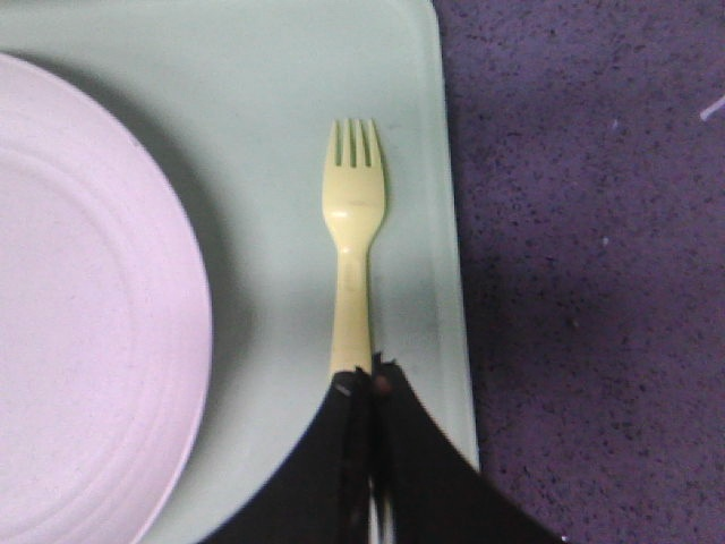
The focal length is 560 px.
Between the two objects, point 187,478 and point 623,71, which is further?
point 623,71

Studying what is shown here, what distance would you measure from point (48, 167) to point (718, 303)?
0.28 meters

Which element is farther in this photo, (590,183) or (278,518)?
(590,183)

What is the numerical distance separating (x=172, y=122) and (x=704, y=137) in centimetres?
22.3

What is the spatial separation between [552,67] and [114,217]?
19.2cm

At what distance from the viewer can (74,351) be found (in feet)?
0.72

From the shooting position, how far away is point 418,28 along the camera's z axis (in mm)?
234

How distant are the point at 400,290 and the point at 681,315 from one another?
116mm

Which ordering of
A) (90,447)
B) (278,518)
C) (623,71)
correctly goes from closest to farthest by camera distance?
(278,518), (90,447), (623,71)

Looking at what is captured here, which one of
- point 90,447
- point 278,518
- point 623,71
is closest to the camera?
point 278,518

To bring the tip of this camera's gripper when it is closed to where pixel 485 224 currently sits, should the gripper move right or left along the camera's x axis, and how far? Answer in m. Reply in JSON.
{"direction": "right", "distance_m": 0.050}

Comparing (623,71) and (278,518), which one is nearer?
(278,518)

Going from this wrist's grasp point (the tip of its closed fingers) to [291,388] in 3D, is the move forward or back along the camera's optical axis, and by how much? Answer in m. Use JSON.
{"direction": "forward", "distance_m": 0.107}

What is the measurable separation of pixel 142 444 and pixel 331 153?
0.450 ft

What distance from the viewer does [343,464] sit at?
0.08 m

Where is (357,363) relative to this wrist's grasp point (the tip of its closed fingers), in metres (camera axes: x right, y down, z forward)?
(-0.004, 0.010, 0.106)

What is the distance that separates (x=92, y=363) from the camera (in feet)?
0.72

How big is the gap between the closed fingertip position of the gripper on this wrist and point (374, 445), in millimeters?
18

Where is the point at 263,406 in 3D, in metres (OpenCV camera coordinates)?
(-0.038, 0.059, 0.222)

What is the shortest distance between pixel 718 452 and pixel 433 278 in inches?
5.26

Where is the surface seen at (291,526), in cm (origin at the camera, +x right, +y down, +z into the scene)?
(-0.8, 3.0, 6.4)

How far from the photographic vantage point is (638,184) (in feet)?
0.77

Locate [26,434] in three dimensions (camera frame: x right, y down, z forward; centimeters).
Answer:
(-12.8, 6.8, 21.7)

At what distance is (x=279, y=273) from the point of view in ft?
0.74

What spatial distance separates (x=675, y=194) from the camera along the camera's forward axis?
23.6 centimetres

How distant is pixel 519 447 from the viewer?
0.22 metres

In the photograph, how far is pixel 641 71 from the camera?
241 mm
